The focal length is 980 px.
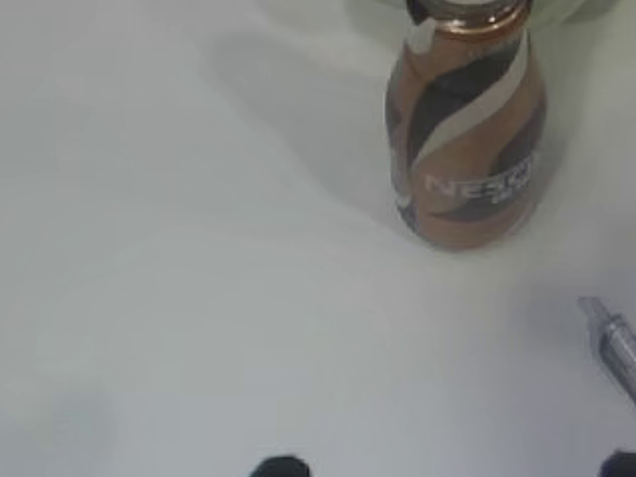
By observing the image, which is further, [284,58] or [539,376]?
[284,58]

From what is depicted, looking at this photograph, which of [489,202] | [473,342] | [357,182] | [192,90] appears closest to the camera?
[489,202]

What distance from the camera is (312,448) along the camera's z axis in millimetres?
372

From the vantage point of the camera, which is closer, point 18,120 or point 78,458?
point 78,458

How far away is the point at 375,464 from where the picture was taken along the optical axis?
1.201ft

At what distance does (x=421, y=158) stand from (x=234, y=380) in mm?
119

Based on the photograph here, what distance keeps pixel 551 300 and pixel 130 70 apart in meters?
0.211

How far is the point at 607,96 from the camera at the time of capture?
41.8 centimetres

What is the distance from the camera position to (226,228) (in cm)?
41.4

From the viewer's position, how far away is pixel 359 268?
0.399 meters

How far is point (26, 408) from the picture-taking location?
0.392 meters

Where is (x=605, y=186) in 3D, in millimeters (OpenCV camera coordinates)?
(120, -22, 401)

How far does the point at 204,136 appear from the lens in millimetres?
432

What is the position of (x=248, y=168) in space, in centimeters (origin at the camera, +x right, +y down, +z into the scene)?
(-2.9, -3.0, 42.4)

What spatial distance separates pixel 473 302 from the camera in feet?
1.270

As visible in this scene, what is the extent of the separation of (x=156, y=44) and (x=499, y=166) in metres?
0.192

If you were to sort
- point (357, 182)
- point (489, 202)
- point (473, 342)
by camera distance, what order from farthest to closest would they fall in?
point (357, 182) > point (473, 342) > point (489, 202)

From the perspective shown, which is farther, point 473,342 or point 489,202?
point 473,342

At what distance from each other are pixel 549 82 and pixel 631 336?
0.403 ft

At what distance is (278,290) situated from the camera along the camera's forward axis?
1.310 ft

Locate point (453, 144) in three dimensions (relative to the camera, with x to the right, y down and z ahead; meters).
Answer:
(0.044, -0.031, 0.319)

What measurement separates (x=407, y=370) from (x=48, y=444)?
0.453ft

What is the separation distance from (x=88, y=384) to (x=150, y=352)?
2.6 cm
